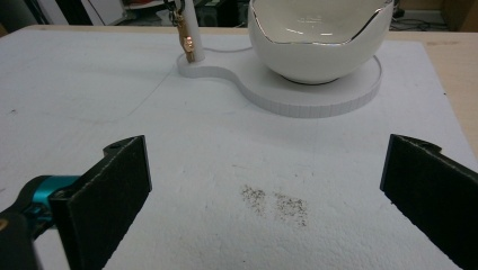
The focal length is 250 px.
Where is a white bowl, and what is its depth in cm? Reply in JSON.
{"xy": [318, 36], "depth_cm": 28.8}
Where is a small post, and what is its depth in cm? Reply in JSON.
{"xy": [194, 36], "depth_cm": 30.1}
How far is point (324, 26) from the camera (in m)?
0.287
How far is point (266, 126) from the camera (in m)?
0.242
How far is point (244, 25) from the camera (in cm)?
163.5
